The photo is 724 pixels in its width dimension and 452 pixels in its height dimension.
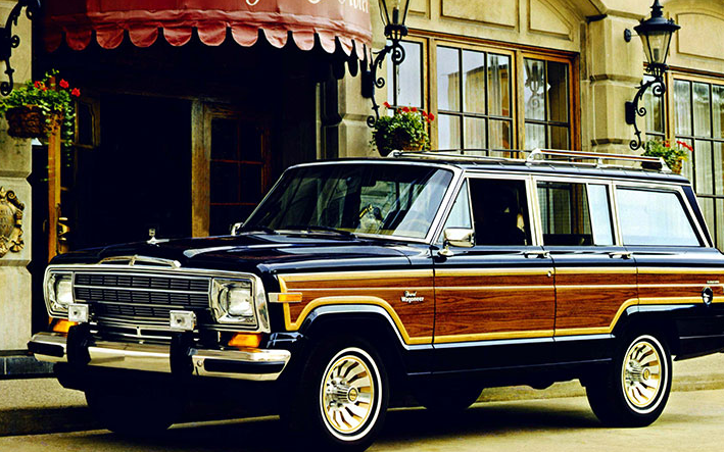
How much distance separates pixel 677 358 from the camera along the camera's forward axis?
31.1ft

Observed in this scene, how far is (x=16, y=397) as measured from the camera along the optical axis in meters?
8.63

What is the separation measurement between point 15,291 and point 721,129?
1090 centimetres

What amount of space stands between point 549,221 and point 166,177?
6100 millimetres

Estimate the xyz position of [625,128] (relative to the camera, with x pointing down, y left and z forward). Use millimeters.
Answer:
(-1292, -3473, 15989)

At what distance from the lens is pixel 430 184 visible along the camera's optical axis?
7987mm

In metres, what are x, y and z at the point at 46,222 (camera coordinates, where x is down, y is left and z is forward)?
(-0.03, 3.01, 11.63)

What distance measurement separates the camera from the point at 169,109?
1350 centimetres

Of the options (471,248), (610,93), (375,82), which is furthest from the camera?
(610,93)

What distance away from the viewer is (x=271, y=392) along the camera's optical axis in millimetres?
6803

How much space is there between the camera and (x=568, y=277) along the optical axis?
8.49m

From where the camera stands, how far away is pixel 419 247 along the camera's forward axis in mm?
7707

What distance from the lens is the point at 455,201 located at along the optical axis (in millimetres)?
7981

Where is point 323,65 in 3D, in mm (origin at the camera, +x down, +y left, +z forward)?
(-1713, 414, 13001)

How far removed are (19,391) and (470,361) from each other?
3485 mm

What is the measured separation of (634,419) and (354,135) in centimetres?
535

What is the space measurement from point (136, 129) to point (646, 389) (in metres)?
6.71

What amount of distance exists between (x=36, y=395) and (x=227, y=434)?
1.54m

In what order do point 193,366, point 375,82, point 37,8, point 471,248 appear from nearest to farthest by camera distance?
point 193,366 → point 471,248 → point 37,8 → point 375,82

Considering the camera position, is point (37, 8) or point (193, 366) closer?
point (193, 366)

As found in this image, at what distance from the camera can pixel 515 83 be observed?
15.4 metres

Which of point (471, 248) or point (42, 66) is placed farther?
point (42, 66)

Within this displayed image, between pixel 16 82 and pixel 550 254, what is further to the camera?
pixel 16 82
